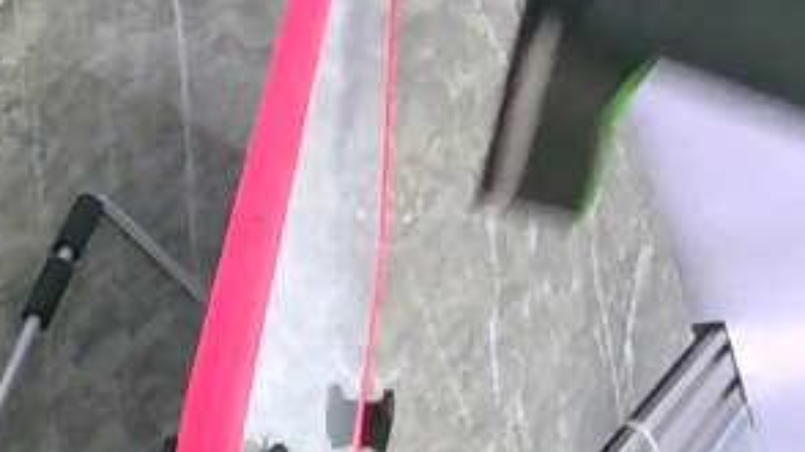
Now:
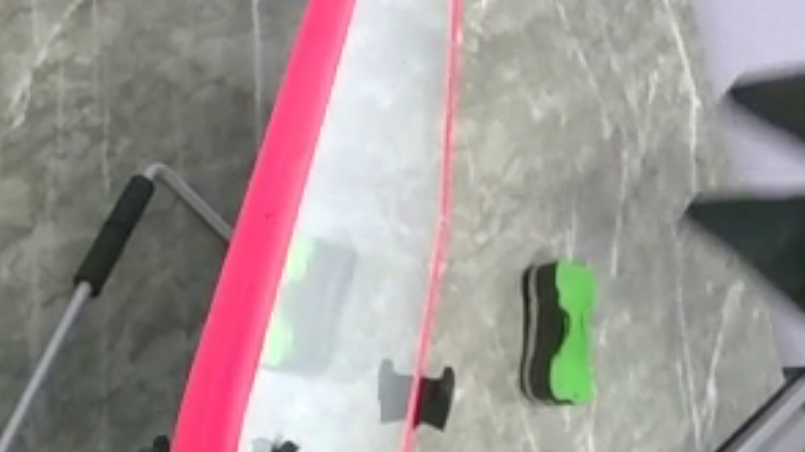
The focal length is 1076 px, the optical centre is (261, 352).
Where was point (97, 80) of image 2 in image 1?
[23, 82]
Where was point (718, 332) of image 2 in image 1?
[632, 296]
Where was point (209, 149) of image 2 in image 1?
[140, 145]
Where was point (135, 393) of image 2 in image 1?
[81, 397]
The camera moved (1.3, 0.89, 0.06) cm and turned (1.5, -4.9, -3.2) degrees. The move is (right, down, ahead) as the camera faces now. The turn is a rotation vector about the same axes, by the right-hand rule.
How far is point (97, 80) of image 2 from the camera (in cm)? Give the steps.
Match in image 1: (23, 82)
Lens distortion: small
Corrected for the turn = (23, 82) rotated by (-1.5, 4.9, 3.2) degrees = (133, 105)
Parallax in x = 133 - 97 = 36 px
Pixels from centre = 133 - 261 = -128 px
Depth = (focal length × move right - pixels from centre × move ahead) / parallax = (1076 × 1.3 - (-128) × 0.06) / 36 = (1398.8 - (-7.68)) / 36 = 1406.48 / 36 = 39.1 cm
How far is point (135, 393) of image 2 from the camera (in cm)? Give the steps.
Match in image 1: (81, 397)
Lens distortion: small
Corrected for the turn = (81, 397) rotated by (-1.5, 4.9, 3.2) degrees = (171, 417)
Parallax in x = 171 - 135 = 36 px
Pixels from centre = 171 - 261 = -90 px
Depth = (focal length × move right - pixels from centre × move ahead) / parallax = (1076 × 1.3 - (-90) × 0.06) / 36 = (1398.8 - (-5.4)) / 36 = 1404.2 / 36 = 39.0 cm
